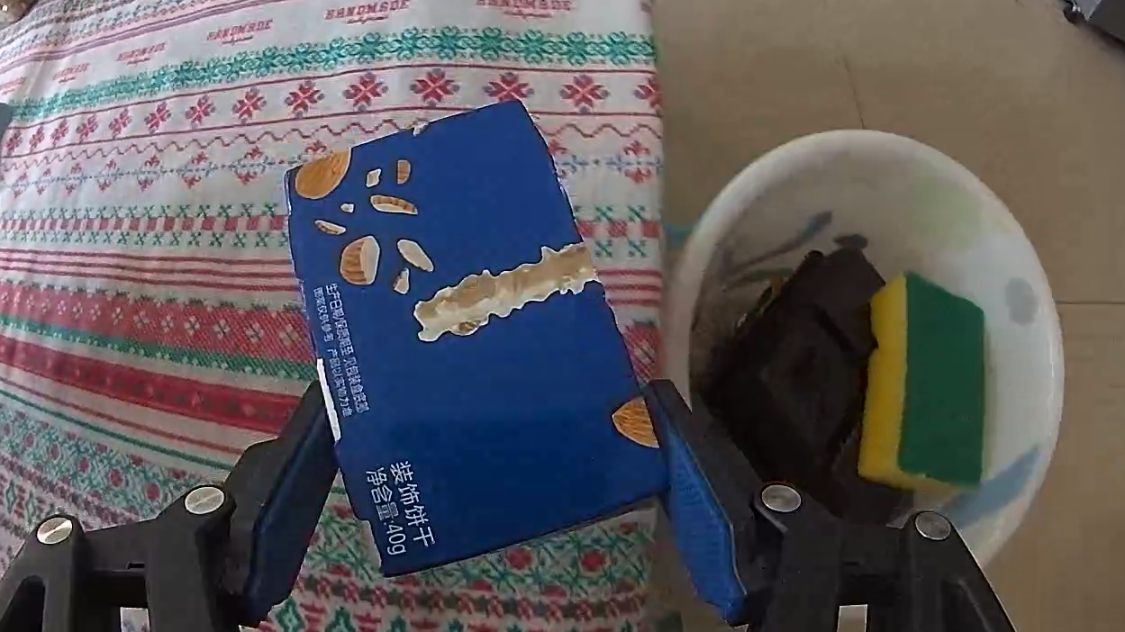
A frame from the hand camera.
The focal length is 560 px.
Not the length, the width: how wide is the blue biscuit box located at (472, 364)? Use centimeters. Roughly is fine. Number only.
6

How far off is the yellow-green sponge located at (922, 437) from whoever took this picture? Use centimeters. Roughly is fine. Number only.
16

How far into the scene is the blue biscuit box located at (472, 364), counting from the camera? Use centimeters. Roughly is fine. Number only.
10

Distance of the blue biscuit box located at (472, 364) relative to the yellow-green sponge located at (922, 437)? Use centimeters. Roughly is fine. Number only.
19

